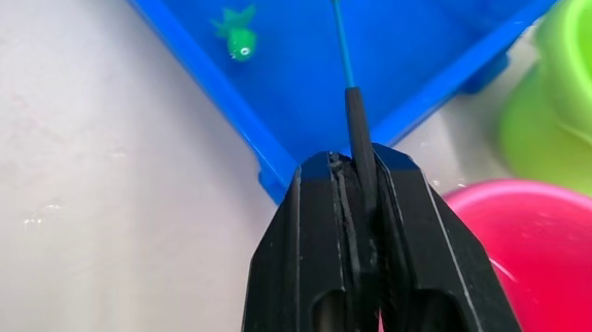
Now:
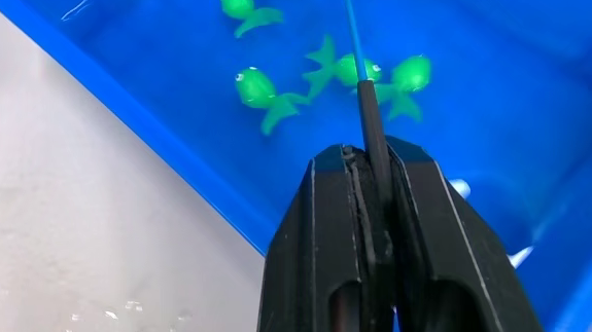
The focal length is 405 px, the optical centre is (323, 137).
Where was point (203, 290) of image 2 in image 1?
[161, 157]
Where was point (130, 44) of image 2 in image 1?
out of view
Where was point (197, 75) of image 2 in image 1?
out of view
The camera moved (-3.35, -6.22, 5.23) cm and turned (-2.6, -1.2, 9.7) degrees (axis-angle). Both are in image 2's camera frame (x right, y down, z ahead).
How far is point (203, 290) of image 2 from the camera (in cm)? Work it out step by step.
Match in image 1: (161, 157)
Lens distortion: small
With the camera's turn undone = (161, 157) rotated by (2.6, 1.2, -9.7) degrees = (175, 165)
Disparity in y = 165 - 290 = -125 px
Pixels from centre = 165 - 137 = 28 px
Depth = (focal length * move down - pixels from centre * move ahead) / disparity = (405 * (-6.22) - 28 * 5.23) / (-125) = (-2519.1 - 146.44) / (-125) = -2665.54 / (-125) = 21.3 cm
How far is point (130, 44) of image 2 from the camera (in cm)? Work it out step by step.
Match in image 1: out of view, so can't triangulate
Depth by eye: about 23.9 cm
